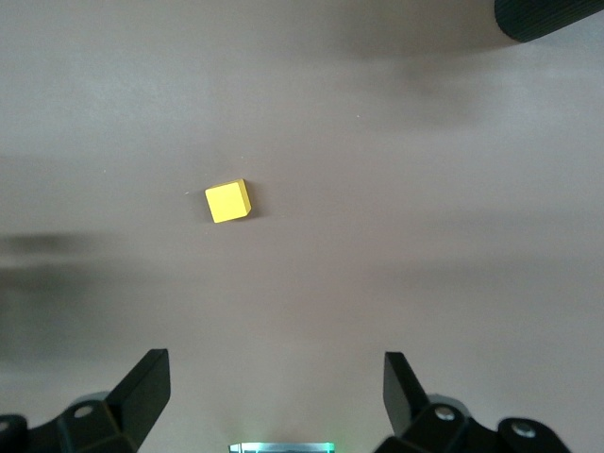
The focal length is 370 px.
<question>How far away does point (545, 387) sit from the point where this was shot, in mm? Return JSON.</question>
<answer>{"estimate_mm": 631}</answer>
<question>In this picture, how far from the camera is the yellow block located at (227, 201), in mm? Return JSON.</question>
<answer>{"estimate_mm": 514}</answer>
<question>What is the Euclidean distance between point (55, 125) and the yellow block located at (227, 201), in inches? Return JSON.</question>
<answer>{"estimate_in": 11.5}</answer>
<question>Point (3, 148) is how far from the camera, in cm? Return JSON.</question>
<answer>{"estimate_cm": 55.3}</answer>
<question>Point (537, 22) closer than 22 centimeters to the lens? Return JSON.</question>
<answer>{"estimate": false}</answer>
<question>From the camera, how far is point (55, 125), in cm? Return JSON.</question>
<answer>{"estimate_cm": 54.3}</answer>
